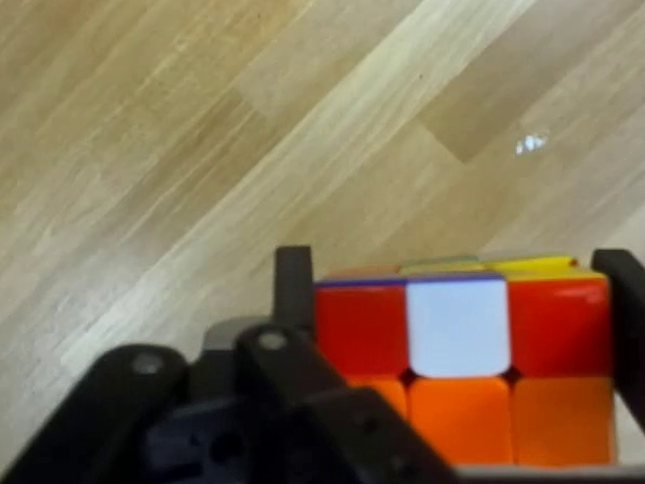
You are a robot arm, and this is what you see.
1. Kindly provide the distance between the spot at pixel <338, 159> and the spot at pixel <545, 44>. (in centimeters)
8.2 centimeters
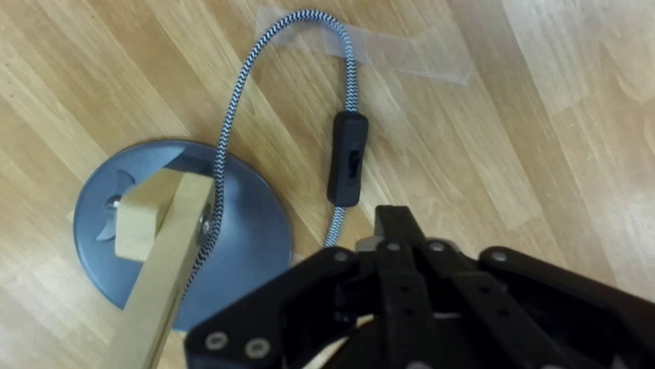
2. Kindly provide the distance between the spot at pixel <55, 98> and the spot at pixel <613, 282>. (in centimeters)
39.8 centimeters
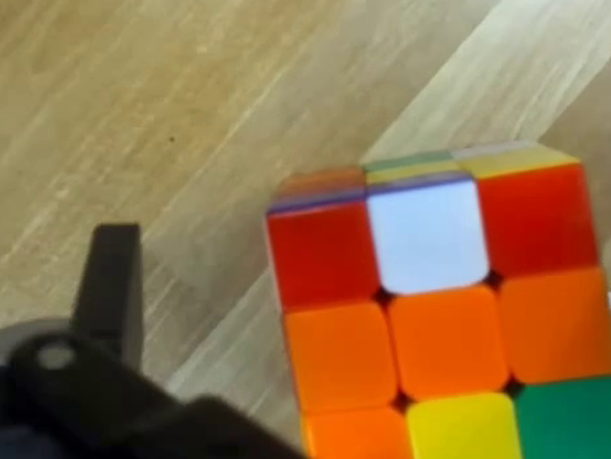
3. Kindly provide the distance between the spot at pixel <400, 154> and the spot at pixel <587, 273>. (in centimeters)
7.2 centimeters
